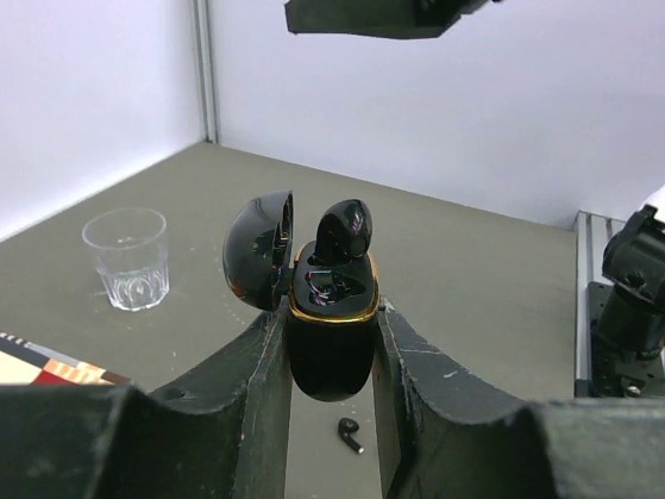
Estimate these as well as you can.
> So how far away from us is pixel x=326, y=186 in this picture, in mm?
About 798 mm
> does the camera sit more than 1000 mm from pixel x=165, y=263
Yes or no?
No
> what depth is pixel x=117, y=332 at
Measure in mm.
About 484 mm
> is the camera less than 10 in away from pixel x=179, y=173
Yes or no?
No
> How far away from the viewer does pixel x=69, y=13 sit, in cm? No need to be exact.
About 64 cm
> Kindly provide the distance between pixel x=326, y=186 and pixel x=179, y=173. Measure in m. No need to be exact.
About 0.26 m
